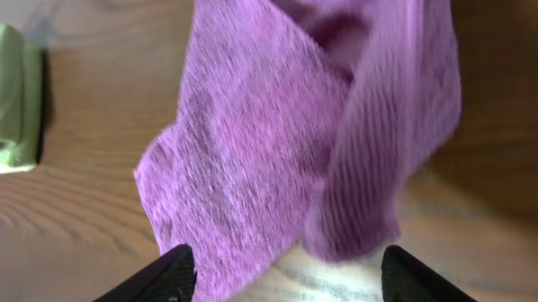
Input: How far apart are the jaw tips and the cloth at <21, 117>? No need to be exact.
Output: 38 centimeters
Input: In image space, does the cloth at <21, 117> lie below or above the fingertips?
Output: above
